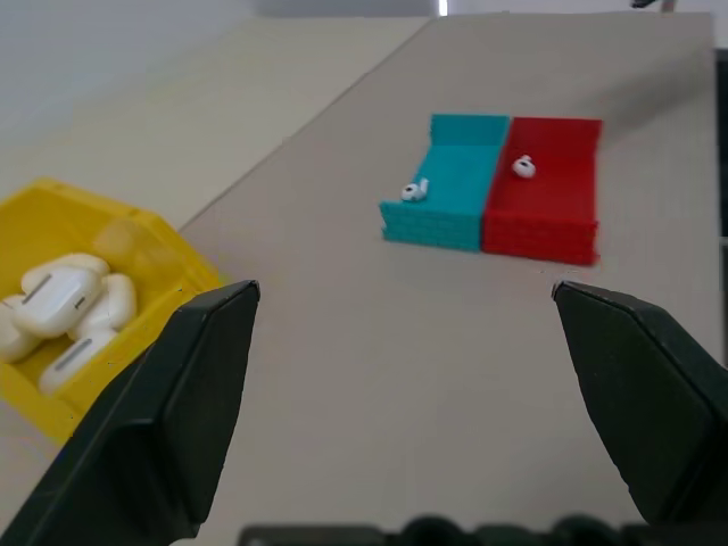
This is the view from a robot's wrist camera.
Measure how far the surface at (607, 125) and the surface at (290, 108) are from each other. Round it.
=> 33 centimeters
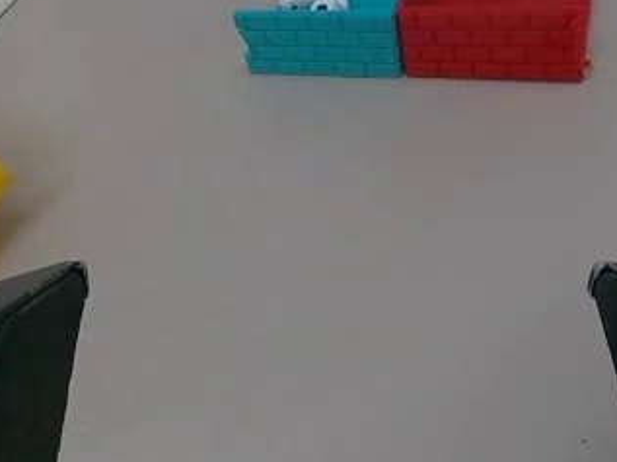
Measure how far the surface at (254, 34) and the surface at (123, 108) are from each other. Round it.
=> 7 centimeters
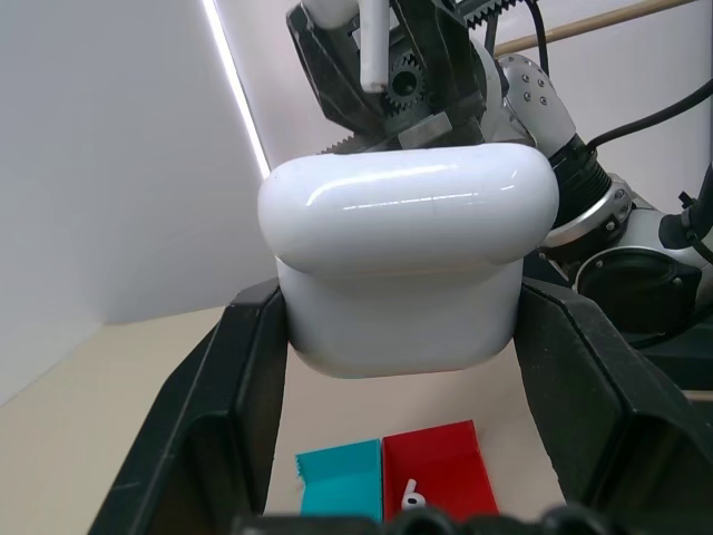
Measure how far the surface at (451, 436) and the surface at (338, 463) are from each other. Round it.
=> 9 centimeters
